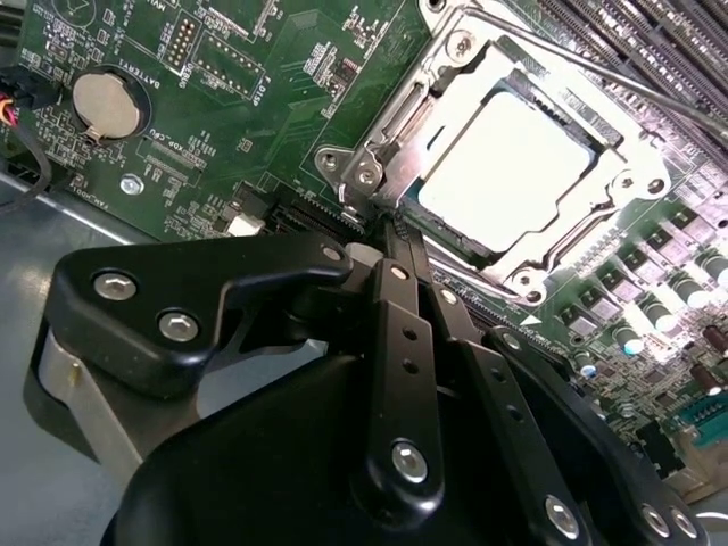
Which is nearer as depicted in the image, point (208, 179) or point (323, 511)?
point (323, 511)

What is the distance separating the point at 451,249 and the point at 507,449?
97 mm

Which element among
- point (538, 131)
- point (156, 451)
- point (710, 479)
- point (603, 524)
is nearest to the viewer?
point (156, 451)

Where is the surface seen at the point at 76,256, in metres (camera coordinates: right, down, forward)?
(-0.049, -0.002, 0.076)

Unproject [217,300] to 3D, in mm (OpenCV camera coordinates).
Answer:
(-26, 6, 82)

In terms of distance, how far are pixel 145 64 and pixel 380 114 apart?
0.242 feet

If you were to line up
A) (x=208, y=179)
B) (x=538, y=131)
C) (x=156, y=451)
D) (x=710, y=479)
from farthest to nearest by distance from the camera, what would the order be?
1. (x=710, y=479)
2. (x=208, y=179)
3. (x=538, y=131)
4. (x=156, y=451)

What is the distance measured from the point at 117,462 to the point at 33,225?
12.2 cm

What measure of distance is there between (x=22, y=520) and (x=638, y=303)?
0.302 metres

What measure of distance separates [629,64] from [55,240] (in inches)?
7.62

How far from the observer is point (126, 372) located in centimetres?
6.9

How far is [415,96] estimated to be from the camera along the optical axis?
0.436 feet

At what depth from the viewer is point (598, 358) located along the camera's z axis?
19.4cm

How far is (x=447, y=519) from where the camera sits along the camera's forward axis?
0.067 meters

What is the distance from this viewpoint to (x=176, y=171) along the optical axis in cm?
15.5

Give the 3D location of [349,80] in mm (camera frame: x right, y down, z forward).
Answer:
(-4, -58, 137)

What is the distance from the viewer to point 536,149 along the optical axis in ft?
0.452

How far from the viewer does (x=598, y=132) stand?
0.136 metres

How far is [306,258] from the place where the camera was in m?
0.107

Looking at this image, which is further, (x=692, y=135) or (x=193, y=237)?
(x=193, y=237)

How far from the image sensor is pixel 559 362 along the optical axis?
18.9cm

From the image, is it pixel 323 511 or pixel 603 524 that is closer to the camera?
pixel 323 511

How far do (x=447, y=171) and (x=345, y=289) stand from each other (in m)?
0.057
